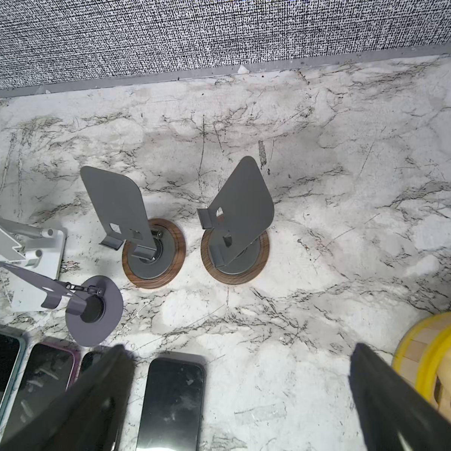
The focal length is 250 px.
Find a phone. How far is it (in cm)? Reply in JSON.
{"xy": [169, 429], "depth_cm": 29.0}
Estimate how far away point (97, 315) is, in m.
0.346
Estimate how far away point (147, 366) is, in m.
0.322
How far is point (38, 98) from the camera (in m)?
0.514
